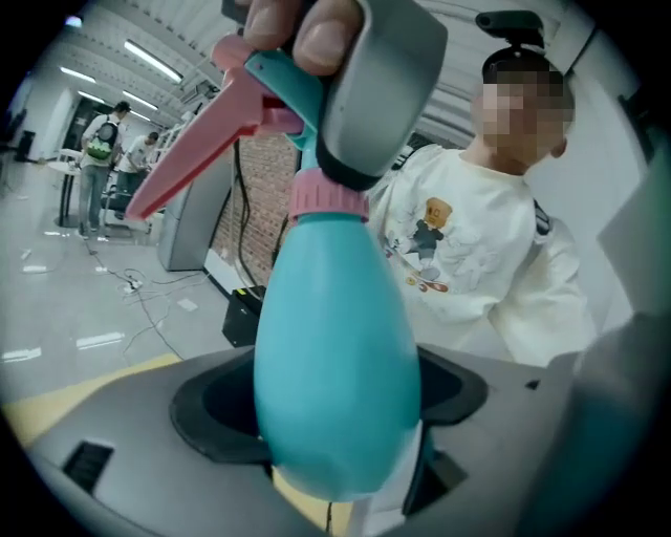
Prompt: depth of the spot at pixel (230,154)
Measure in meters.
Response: 1.77

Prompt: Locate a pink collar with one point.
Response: (328,196)

